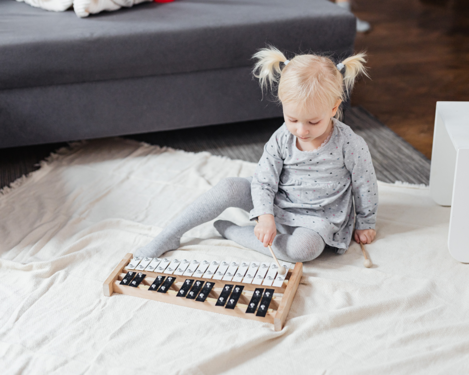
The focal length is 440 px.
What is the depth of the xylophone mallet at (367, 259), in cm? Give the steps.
Endpoints: (359, 240), (370, 267)
Actual span ≈ 6.4 cm
Span in pixels = √((370 − 359)² + (267 − 240)²) = 29 px
Distance = focal length × actual span ÷ span in pixels = 440 × 6.4 ÷ 29 = 97.1 cm
